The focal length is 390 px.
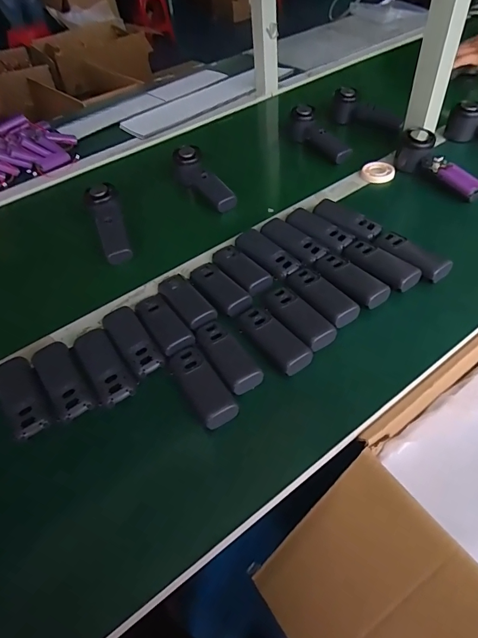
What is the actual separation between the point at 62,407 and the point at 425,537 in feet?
1.25

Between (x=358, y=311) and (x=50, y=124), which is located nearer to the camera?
(x=358, y=311)

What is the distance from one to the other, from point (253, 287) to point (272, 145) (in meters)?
0.68

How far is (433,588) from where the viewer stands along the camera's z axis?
331 millimetres

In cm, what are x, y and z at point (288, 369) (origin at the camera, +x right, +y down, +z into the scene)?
(5.4, 5.6, 42.8)

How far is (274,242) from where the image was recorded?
567 millimetres

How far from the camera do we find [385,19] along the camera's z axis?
46.95 inches

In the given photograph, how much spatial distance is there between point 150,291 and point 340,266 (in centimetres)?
26.7

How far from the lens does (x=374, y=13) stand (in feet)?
4.03

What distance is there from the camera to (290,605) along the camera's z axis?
0.41 m

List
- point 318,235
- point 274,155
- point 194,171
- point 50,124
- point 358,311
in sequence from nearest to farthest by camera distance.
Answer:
1. point 358,311
2. point 318,235
3. point 194,171
4. point 50,124
5. point 274,155

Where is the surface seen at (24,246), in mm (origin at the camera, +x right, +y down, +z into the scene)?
(-577, -195, 1046)

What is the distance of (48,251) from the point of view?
1.14 m

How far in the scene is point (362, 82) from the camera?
3.430 feet

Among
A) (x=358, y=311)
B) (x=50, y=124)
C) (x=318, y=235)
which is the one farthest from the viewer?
(x=50, y=124)

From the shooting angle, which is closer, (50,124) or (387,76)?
(50,124)

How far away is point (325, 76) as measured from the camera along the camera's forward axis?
103.7 cm

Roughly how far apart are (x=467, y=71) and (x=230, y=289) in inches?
33.98

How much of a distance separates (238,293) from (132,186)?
344 millimetres

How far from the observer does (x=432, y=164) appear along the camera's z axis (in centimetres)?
63.2

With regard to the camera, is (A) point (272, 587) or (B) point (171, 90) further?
(B) point (171, 90)

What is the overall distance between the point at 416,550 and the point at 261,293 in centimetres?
31.7

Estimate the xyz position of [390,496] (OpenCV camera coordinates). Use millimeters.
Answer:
(141, 166, 362)
